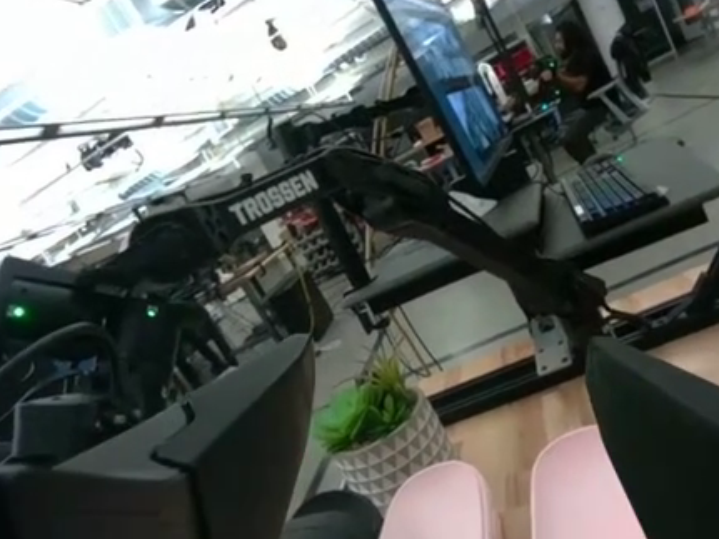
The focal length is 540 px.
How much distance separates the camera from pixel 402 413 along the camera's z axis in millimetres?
639

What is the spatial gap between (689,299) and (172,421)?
2.539 ft

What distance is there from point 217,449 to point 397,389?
606mm

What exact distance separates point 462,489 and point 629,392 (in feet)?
0.965

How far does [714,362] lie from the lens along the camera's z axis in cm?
59.6

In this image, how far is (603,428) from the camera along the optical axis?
0.096m

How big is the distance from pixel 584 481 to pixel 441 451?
0.350 metres

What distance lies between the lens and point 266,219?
1.645ft

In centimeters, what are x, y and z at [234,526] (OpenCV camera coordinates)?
(-1.6, 3.3, 7.1)

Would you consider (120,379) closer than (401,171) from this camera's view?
Yes

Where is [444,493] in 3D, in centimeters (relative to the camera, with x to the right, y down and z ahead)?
(5.7, 14.9, 35.7)

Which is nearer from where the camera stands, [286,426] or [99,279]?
[286,426]

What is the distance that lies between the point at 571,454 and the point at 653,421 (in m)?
0.271

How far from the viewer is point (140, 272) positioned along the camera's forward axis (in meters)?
0.433

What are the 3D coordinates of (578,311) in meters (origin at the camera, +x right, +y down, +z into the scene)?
(0.297, 0.057, 0.711)

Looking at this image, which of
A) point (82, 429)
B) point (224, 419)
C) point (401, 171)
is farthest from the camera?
point (401, 171)

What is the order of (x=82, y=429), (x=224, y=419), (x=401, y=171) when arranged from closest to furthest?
(x=224, y=419) → (x=82, y=429) → (x=401, y=171)

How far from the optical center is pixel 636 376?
8.4 centimetres

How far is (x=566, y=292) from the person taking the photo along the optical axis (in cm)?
69.8

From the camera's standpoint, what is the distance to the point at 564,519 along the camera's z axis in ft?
0.931

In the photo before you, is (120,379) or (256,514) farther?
(120,379)

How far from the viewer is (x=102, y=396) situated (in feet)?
1.308
